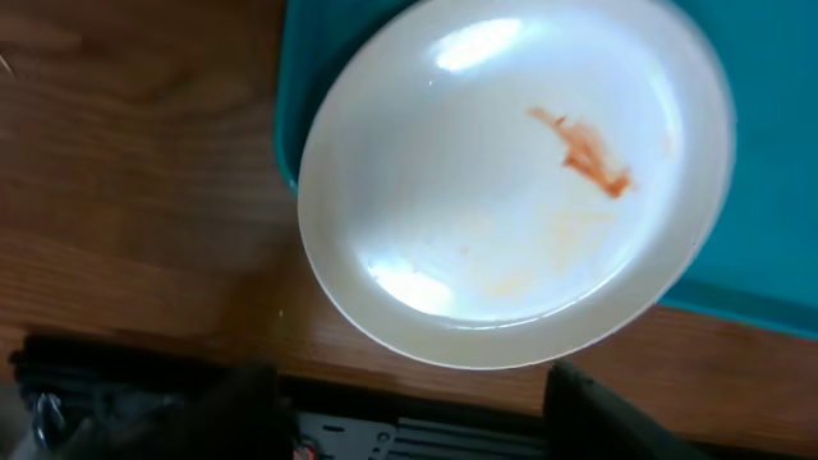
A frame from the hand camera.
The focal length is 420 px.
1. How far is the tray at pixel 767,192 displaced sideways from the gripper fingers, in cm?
18.1 cm to the right
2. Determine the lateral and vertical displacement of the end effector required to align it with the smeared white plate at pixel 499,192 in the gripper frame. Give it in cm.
4.2 cm to the right, 0.3 cm up
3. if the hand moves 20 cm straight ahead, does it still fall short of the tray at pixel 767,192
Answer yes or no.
No
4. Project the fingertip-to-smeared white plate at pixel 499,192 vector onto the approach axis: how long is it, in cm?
About 11.3 cm
